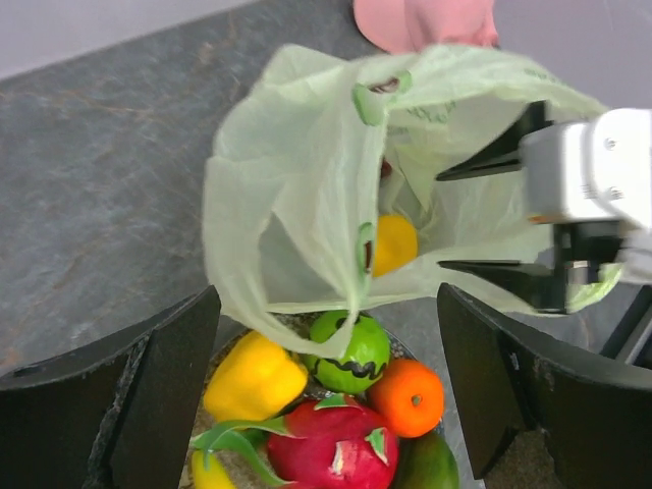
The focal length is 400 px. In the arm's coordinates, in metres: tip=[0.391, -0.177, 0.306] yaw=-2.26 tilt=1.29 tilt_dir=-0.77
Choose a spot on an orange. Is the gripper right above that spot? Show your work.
Orange: at (405, 396)
Going straight down, the gripper lands at: (260, 362)
Error right in the picture ≈ 0.142 m
Error up in the picture ≈ -0.026 m
Picture right, in the arm's axes = (cos(yaw), sin(yaw)) = (cos(-2.26), sin(-2.26)) = (-0.636, -0.772)
Picture up, in the arm's axes = (-sin(yaw), cos(yaw)) = (0.772, -0.636)
Move = error right × picture right + error up × picture up = 0.142 × (-0.636, -0.772) + (-0.026) × (0.772, -0.636) = (-0.110, -0.093) m
Target = tip + move = (0.391, -0.177) + (-0.110, -0.093) = (0.281, -0.270) m
Length of the move = √((-0.110)² + (-0.093)²) = 0.144 m
Lined up (within 0.02 m)? 0.144 ≥ 0.02, so no
